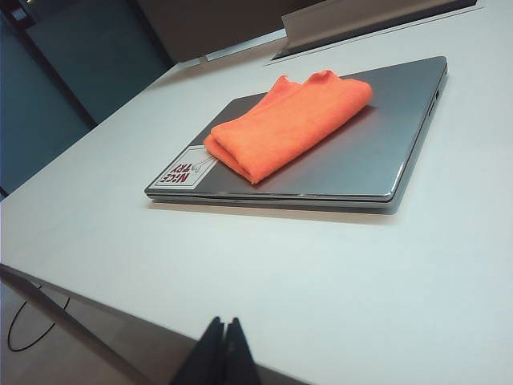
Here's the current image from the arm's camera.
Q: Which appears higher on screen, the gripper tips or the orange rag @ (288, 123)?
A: the orange rag @ (288, 123)
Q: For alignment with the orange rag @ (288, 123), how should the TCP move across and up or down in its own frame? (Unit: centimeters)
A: 3.3 centimeters to the right, 6.2 centimeters down
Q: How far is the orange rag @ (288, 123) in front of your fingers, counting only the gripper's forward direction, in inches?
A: about 12.3 inches
